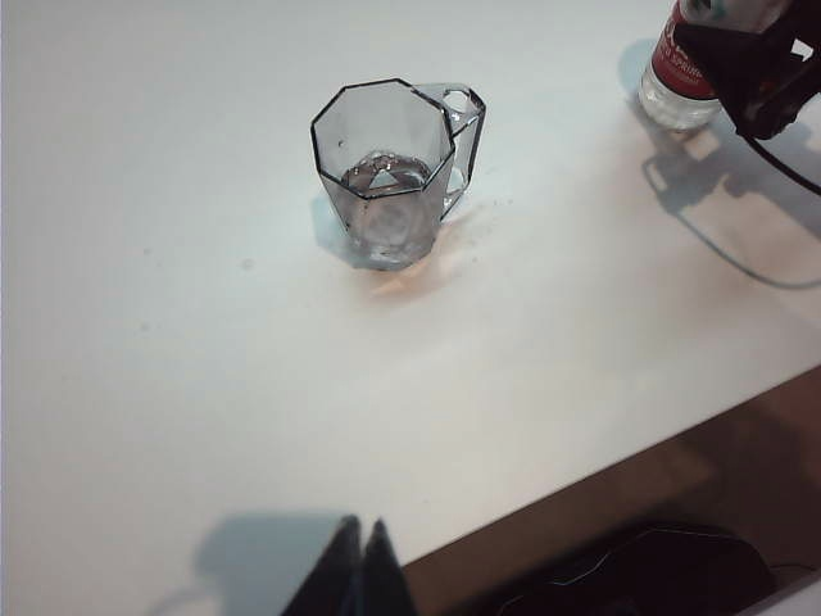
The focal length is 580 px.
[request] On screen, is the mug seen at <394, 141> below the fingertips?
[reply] No
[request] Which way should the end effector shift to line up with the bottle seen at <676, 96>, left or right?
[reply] Right
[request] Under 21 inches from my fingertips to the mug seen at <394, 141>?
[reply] Yes
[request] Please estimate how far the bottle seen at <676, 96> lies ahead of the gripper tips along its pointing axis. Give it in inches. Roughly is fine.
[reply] 15 inches
